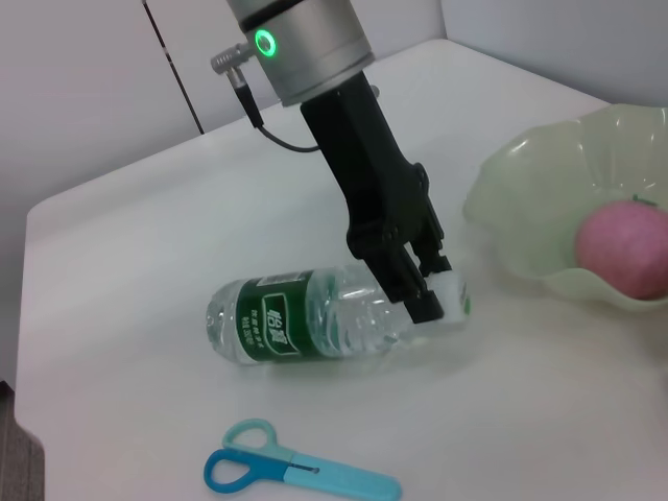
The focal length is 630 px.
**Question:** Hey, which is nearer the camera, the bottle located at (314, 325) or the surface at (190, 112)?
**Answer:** the bottle located at (314, 325)

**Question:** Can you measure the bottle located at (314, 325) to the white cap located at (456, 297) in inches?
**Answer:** 3.7 in

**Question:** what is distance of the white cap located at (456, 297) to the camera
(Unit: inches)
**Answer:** 14.7 in

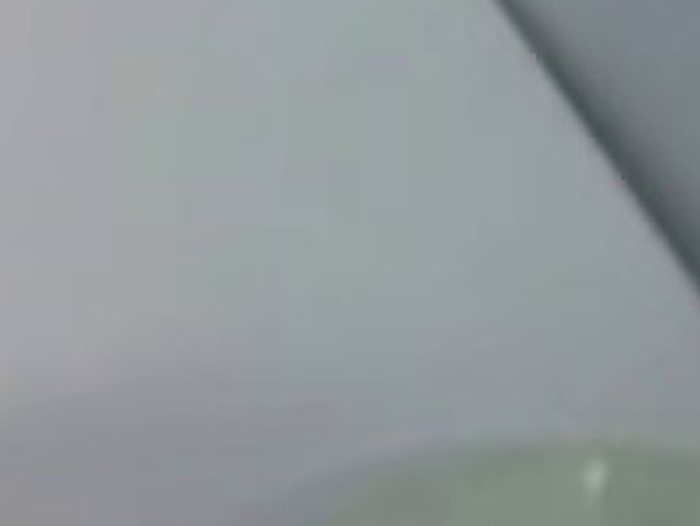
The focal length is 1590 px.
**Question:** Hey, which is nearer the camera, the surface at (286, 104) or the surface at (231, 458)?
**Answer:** the surface at (231, 458)

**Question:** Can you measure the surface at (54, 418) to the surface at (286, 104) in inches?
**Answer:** 6.2 in

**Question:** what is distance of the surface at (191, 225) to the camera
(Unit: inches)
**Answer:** 19.6 in

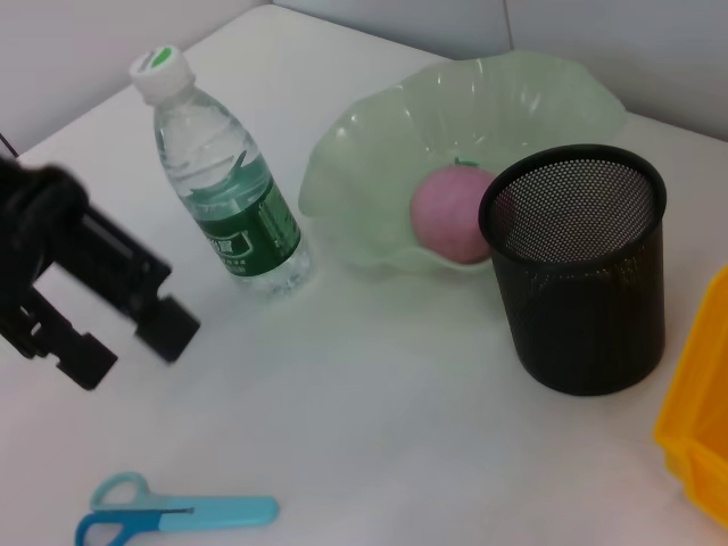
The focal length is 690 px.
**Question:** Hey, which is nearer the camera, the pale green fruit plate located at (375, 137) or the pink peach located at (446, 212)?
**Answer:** the pink peach

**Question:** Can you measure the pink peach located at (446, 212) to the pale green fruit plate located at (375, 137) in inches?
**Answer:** 5.3 in

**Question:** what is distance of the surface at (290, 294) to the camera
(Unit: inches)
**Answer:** 19.2 in

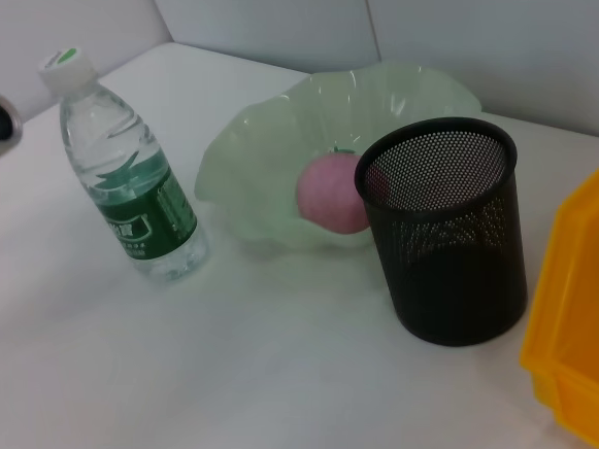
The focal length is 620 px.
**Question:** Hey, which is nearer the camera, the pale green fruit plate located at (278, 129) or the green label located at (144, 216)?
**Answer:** the green label

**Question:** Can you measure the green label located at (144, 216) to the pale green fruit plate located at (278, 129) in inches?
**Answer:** 6.2 in

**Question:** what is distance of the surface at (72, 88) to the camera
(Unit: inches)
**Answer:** 15.4 in

